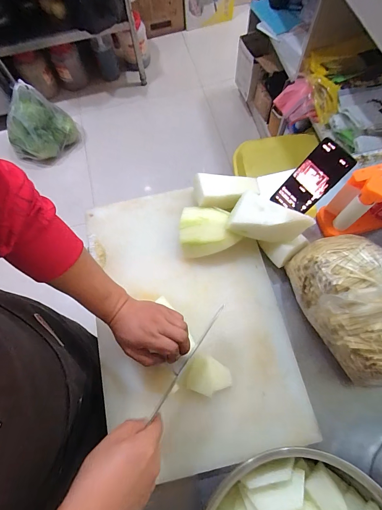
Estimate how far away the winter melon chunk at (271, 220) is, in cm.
54.9
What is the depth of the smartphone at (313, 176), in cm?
57.1
